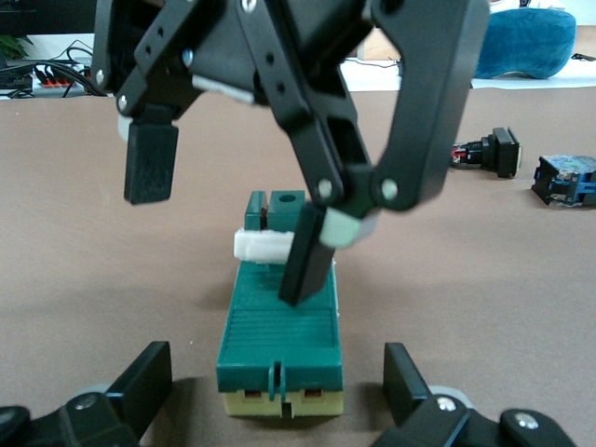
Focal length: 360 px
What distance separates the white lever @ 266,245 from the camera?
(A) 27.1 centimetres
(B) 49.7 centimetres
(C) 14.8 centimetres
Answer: C
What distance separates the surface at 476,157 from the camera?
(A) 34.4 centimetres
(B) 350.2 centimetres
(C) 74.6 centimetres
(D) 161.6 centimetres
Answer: A
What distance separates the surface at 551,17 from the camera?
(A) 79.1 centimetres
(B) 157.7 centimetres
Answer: A
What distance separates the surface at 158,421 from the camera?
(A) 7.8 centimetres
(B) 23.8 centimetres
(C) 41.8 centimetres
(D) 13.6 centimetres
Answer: D
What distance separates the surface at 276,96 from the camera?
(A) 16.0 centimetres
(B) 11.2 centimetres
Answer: B
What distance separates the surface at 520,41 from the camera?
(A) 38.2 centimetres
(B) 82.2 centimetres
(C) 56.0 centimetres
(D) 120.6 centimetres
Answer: B
